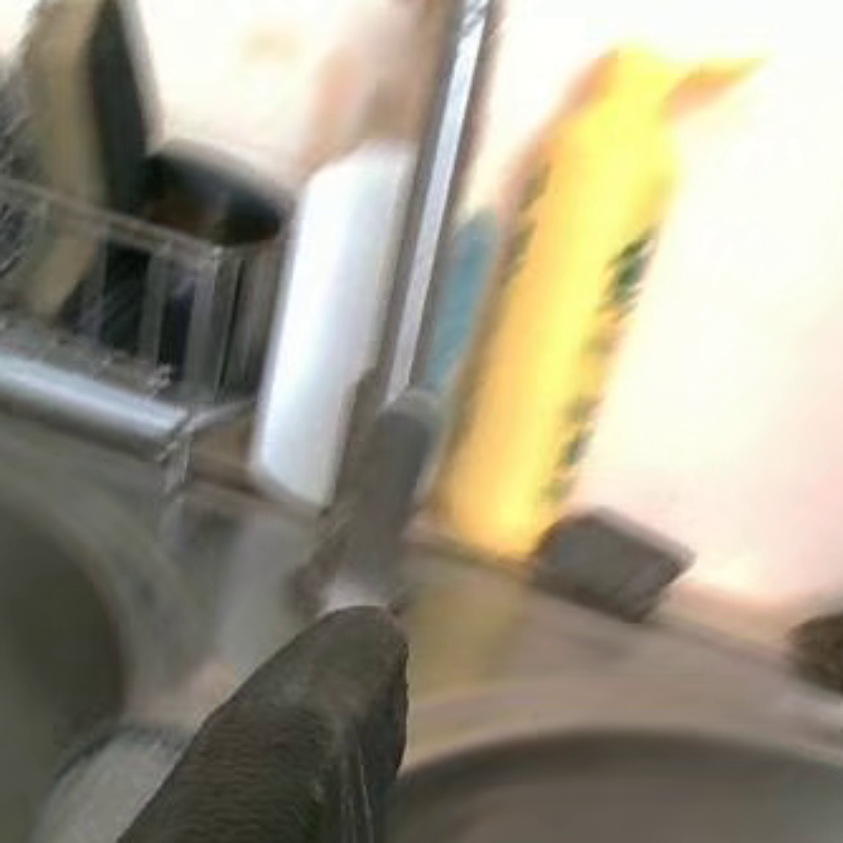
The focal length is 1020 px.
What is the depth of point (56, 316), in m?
0.37
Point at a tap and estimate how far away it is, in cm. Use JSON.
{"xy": [354, 564], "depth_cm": 31.3}
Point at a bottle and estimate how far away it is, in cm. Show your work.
Position in the image: (596, 177)
Edges: (454, 534), (661, 57)
Size in the image = sqrt((661 - 454)^2 + (534 - 57)^2) = 520 px
Real size ≈ 19.7 cm
Depth = focal length * real size / size in the image = 1020 * 19.7 / 520 = 38.6 cm
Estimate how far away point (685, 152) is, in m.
0.39
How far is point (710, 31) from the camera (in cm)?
37.9
